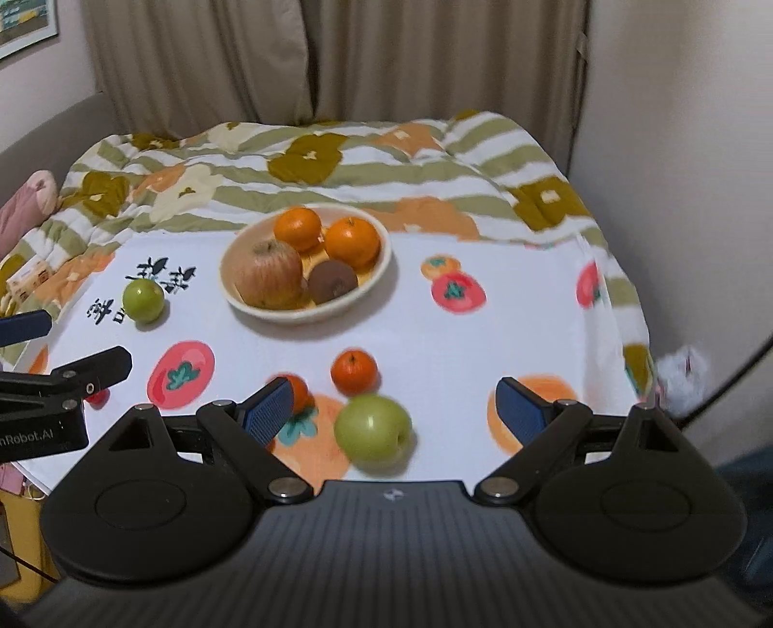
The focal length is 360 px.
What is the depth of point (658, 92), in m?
0.637
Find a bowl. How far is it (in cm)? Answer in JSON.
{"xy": [251, 309], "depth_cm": 32.3}
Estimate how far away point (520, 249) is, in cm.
44.2
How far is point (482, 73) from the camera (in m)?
1.156
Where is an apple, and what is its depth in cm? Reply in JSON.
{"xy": [373, 434], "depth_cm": 23.0}
